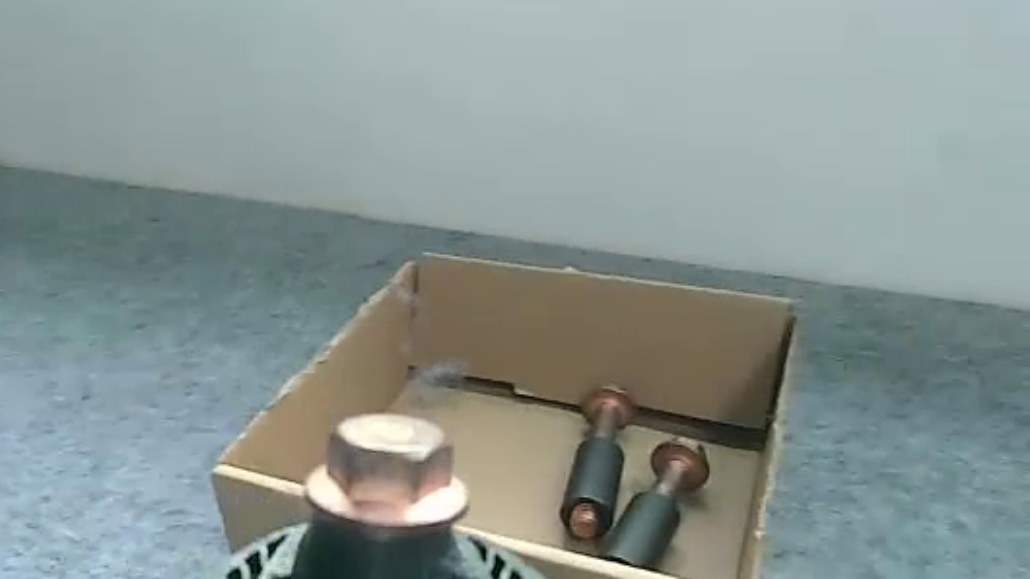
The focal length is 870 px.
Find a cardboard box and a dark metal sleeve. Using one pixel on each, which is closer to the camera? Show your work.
Cardboard box: at (479, 348), depth: about 36.3 cm
Dark metal sleeve: at (648, 525), depth: about 27.7 cm
Comparison: 27.7 < 36.3
Closer: dark metal sleeve
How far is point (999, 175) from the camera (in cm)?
38.0
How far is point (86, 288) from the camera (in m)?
0.48
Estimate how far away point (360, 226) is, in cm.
52.8
